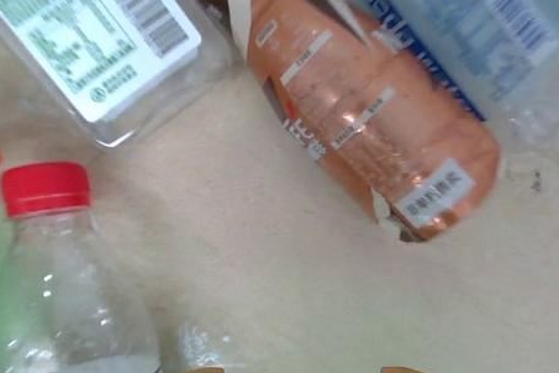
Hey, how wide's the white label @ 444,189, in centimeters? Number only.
1.4
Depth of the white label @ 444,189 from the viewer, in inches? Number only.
7.0
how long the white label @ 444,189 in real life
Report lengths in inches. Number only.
1.1
